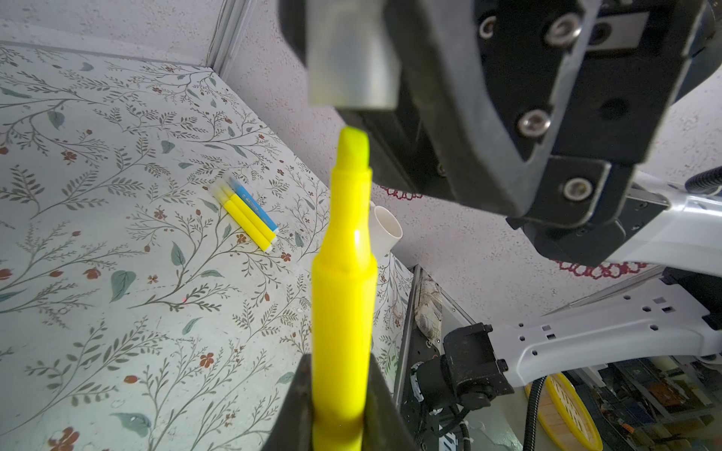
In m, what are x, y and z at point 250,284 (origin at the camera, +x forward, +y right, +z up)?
(0.338, -0.125, -0.077)

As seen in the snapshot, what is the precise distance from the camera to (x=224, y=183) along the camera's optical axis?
0.41 m

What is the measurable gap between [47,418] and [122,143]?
11.88 inches

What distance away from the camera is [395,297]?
1.766 ft

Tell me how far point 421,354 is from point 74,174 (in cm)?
55.7

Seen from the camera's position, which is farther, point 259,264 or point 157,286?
point 259,264

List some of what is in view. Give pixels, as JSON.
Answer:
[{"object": "yellow pen", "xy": [344, 273]}, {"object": "white cup", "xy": [385, 229]}, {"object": "whitish translucent pen cap", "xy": [352, 58]}]

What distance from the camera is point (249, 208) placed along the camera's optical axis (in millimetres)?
396

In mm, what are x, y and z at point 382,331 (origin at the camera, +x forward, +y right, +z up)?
(455, 71, -184)

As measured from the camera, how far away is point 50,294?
21.8 cm

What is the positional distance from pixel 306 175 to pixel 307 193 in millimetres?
60

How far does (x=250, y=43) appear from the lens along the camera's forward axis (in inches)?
24.96

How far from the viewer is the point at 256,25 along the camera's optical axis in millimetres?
613

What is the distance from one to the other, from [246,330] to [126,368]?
0.11m

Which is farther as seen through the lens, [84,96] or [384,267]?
[384,267]

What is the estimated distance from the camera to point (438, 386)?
36.3 cm

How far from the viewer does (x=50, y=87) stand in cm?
33.0

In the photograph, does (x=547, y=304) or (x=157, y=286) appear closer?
(x=157, y=286)
